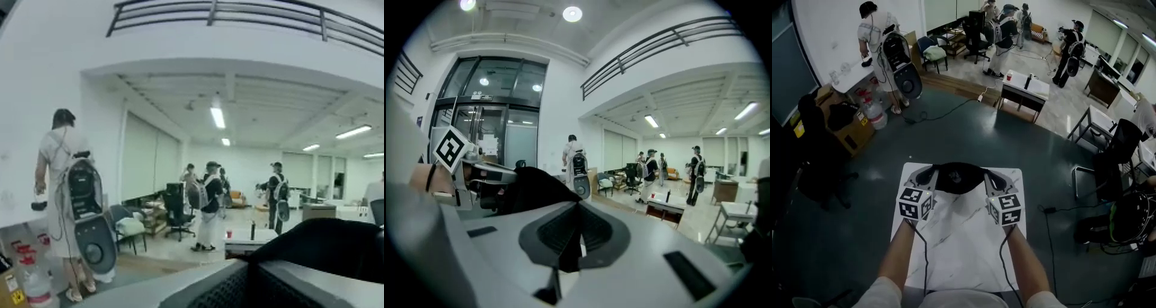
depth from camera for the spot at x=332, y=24 1.63 m
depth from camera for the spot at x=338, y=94 2.10 m
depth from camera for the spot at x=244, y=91 2.88 m
